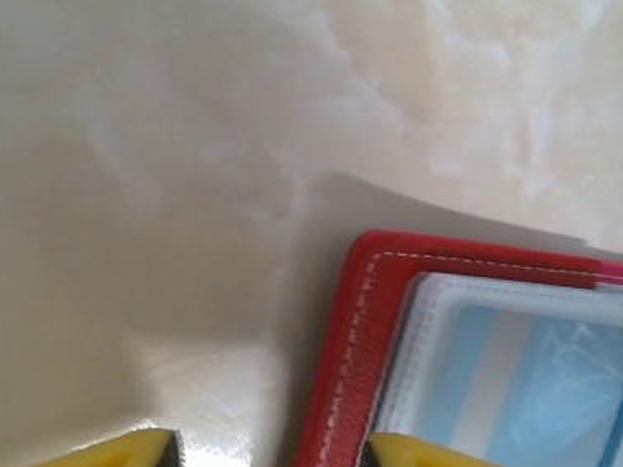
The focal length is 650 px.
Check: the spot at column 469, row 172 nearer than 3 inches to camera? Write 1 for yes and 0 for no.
0
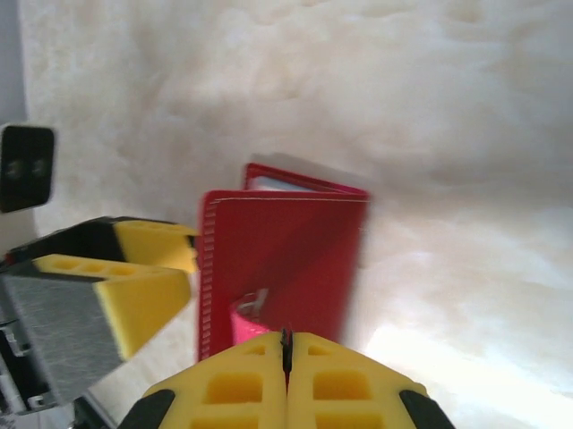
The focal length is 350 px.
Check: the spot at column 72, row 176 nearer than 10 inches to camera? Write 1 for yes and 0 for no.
0
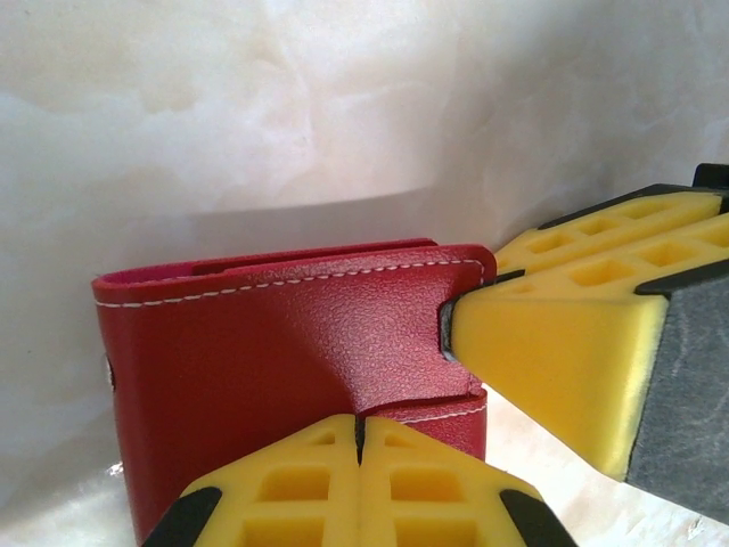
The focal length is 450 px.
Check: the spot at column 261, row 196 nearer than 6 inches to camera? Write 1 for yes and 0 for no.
1
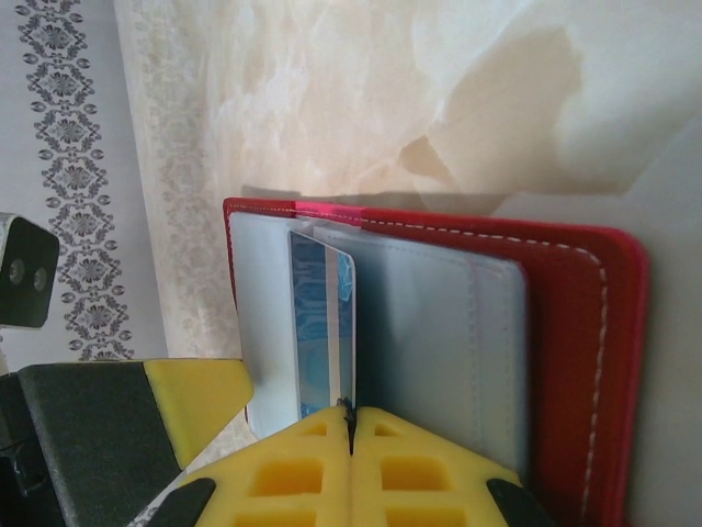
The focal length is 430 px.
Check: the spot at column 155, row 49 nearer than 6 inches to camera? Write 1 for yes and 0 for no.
0
